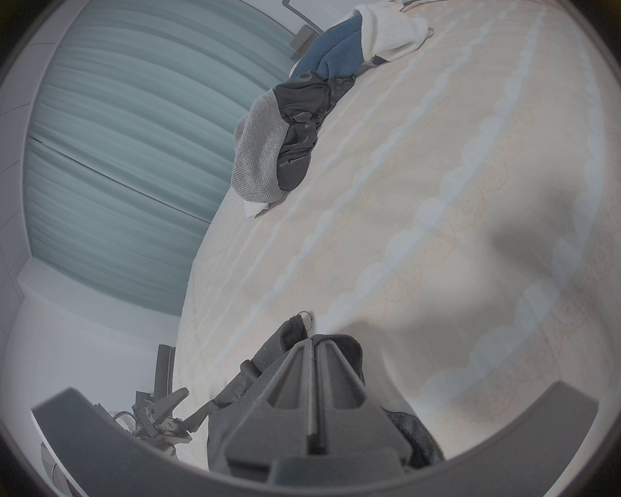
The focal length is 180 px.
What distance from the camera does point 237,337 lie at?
22.9cm

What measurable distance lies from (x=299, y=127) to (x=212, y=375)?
1.581ft

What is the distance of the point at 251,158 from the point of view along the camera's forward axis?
23.5 centimetres

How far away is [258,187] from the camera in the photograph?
0.803 feet

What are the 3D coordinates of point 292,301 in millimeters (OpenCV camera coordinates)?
(-17, 51, 167)

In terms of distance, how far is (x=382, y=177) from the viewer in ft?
0.444

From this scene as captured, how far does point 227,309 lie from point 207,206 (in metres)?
1.421

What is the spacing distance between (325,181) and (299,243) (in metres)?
0.079

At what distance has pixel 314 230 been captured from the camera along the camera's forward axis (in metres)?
0.180

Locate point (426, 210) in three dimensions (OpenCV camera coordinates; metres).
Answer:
(0.074, -0.024, 0.098)

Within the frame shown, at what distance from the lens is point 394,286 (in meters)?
0.099

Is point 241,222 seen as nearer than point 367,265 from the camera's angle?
No

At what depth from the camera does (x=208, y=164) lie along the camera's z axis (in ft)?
3.962

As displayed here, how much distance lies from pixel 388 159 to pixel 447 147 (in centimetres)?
5.0

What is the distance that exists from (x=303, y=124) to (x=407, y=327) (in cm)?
32.5

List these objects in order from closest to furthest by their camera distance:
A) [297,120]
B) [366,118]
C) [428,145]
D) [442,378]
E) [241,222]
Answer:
[442,378] → [428,145] → [366,118] → [297,120] → [241,222]

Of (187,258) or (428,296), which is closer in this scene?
(428,296)

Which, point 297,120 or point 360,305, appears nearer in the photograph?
point 360,305

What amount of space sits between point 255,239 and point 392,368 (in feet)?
0.908

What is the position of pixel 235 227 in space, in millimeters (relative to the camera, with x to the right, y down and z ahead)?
(-210, -60, 467)

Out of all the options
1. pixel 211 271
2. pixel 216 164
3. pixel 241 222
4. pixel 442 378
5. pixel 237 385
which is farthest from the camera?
pixel 216 164

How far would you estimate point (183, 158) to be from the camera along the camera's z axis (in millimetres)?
1103

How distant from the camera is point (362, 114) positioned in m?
0.195
